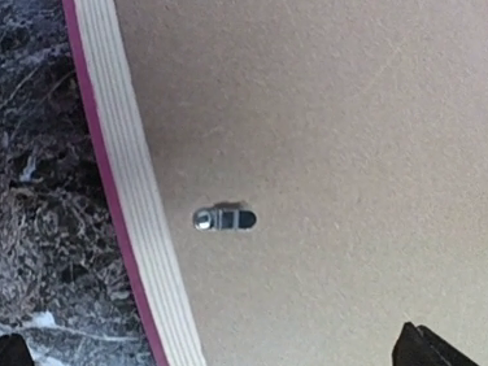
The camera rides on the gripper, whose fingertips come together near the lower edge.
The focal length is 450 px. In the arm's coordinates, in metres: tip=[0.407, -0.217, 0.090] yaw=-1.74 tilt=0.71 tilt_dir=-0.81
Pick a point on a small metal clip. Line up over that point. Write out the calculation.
Small metal clip: at (225, 216)
Spot straight below the gripper: (134, 302)
Offset right in the image ≈ 0.038 m
Offset up in the image ≈ 0.030 m
Image right, in the arm's axes = (cos(yaw), sin(yaw)) = (cos(-1.74), sin(-1.74)) = (-0.168, -0.986)
Image up, in the arm's axes = (-sin(yaw), cos(yaw)) = (0.986, -0.168)
Move = offset right × image right + offset up × image up = 0.038 × (-0.168, -0.986) + 0.030 × (0.986, -0.168) = (0.023, -0.043) m
New position = tip + move = (0.407, -0.217) + (0.023, -0.043) = (0.430, -0.260) m
Length of the move = √(0.023² + (-0.043)²) = 0.049 m
Lined up already (within 0.02 m)? 0.049 ≥ 0.02, so no
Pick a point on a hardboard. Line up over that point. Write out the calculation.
Hardboard: at (323, 88)
Spot straight below the gripper: (134, 302)
Offset right in the image ≈ 0.088 m
Offset up in the image ≈ 0.083 m
Image right, in the arm's axes = (cos(yaw), sin(yaw)) = (cos(-1.74), sin(-1.74)) = (-0.168, -0.986)
Image up, in the arm's axes = (-sin(yaw), cos(yaw)) = (0.986, -0.168)
Move = offset right × image right + offset up × image up = 0.088 × (-0.168, -0.986) + 0.083 × (0.986, -0.168) = (0.067, -0.101) m
New position = tip + move = (0.407, -0.217) + (0.067, -0.101) = (0.474, -0.318) m
Length of the move = √(0.067² + (-0.101)²) = 0.121 m
Lined up already (within 0.02 m)? 0.121 ≥ 0.02, so no
